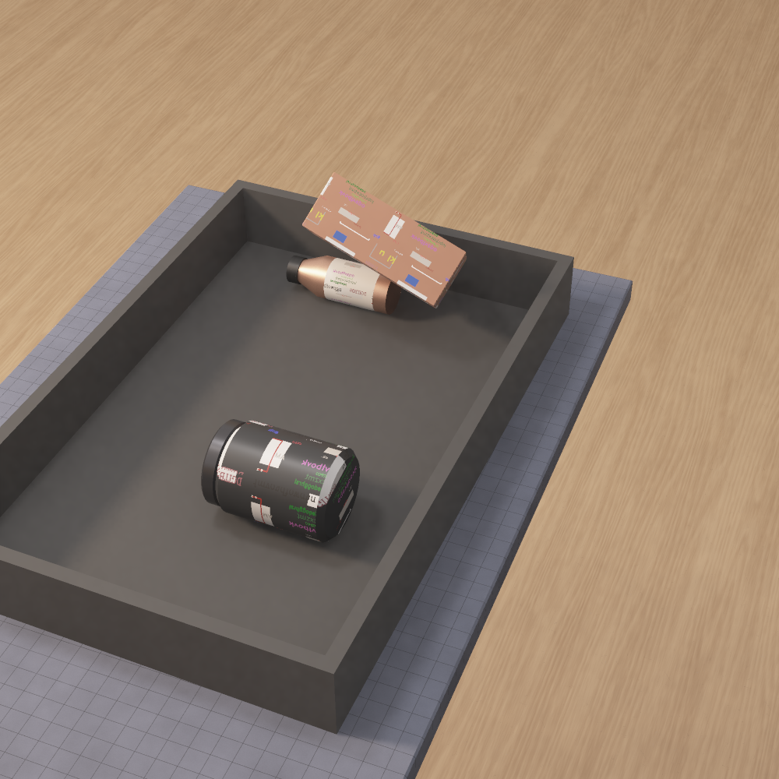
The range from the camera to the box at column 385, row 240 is 1.42 m.
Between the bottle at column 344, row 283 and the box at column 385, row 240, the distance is 0.12 m.
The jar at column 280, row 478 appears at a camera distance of 1.24 m.
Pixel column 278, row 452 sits 1.25 m from the camera.
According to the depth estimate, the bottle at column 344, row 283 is 1.53 m from the camera.
